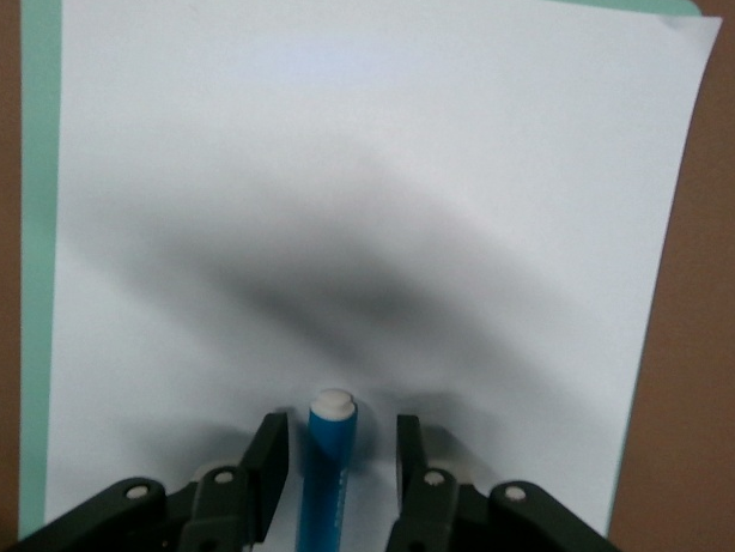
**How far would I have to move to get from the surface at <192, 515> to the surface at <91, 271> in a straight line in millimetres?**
98 millimeters.

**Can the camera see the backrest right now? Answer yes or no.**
No.

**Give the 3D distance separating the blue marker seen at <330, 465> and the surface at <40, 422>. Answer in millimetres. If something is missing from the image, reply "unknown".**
107 millimeters.

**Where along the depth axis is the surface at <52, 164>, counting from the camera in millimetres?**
156 millimeters.

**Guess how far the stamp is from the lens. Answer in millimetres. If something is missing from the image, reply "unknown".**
unknown

